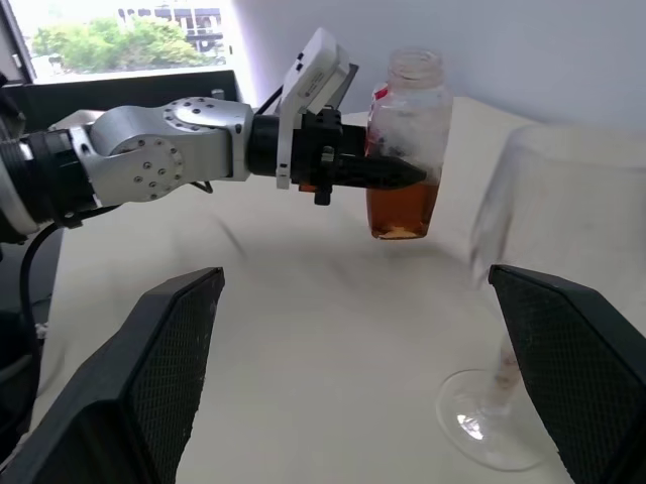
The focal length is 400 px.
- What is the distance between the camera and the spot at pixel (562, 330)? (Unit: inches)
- Estimated at 2.9 inches.
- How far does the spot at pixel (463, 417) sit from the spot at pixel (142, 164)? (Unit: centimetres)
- Estimated: 28.4 centimetres.
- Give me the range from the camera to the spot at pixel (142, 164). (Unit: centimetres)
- 29.6 centimetres, roughly.
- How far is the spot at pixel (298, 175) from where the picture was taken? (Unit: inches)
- 13.0 inches.
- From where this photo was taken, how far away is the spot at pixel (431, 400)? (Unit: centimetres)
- The spot at pixel (431, 400) sits about 26.3 centimetres away.
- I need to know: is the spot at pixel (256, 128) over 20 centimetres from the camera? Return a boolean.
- true
